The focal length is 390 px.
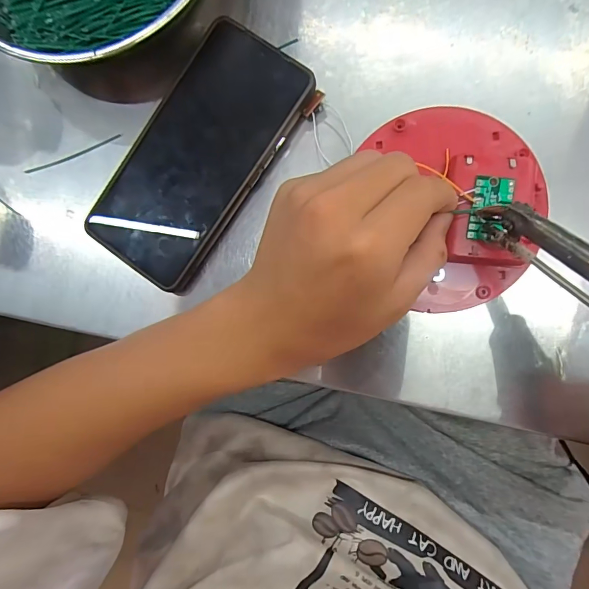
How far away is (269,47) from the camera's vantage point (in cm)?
25.0

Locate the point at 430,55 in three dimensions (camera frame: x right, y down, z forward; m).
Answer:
(0.086, -0.150, 0.248)

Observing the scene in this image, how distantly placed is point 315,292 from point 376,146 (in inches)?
4.79

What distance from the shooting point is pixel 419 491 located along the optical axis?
308 millimetres

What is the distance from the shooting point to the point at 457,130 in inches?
9.29

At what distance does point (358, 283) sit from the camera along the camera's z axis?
0.16 metres

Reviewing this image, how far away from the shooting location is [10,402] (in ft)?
0.85

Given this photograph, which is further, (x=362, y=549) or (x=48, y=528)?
(x=362, y=549)

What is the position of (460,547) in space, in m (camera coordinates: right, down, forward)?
(0.134, 0.204, 0.296)

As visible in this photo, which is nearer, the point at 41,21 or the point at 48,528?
the point at 48,528

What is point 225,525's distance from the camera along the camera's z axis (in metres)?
0.31

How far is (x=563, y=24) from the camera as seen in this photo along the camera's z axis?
0.24m

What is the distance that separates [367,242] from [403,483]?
9.47 inches

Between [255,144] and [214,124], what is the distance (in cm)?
2.8

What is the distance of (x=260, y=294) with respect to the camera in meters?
0.20

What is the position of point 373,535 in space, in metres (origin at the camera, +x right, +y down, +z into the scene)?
(0.061, 0.188, 0.291)

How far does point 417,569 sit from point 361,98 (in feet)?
1.11

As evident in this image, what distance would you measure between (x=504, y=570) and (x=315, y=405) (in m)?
0.21

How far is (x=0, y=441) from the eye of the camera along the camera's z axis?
24.7cm

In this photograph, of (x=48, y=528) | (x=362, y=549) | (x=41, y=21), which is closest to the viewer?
(x=48, y=528)

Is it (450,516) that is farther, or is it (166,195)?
(450,516)

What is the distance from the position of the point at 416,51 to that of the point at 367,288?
0.18 meters

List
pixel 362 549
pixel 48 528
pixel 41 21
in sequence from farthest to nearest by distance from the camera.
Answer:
pixel 362 549, pixel 41 21, pixel 48 528
